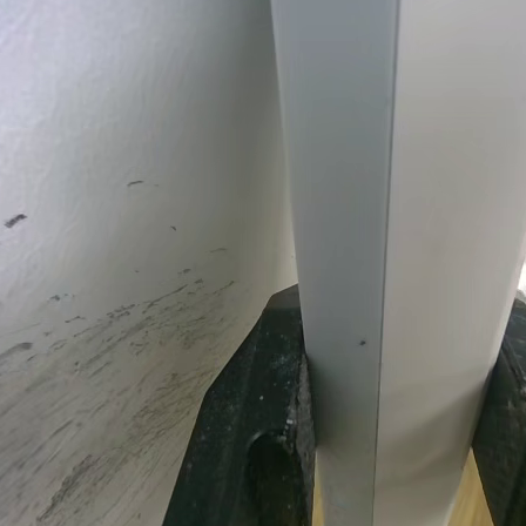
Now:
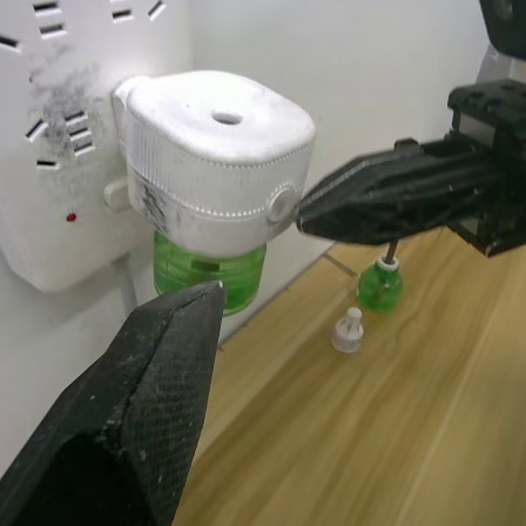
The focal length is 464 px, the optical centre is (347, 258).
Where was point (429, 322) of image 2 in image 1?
hidden
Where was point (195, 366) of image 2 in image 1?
on the gripper
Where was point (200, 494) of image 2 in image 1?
out of view
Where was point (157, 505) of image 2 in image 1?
on the gripper
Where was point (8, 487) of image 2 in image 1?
on the gripper
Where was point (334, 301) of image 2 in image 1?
hidden
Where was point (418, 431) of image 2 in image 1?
out of view
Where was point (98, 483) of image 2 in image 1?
on the gripper
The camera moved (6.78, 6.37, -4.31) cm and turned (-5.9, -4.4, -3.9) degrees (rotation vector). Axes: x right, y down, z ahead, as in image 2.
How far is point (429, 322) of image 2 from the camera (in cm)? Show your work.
In image 1: hidden, so can't triangulate
Depth by eye ≈ 45.3 cm
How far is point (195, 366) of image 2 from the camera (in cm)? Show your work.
In image 1: it moves with the camera, so can't triangulate
Depth by eye ≈ 8.2 cm
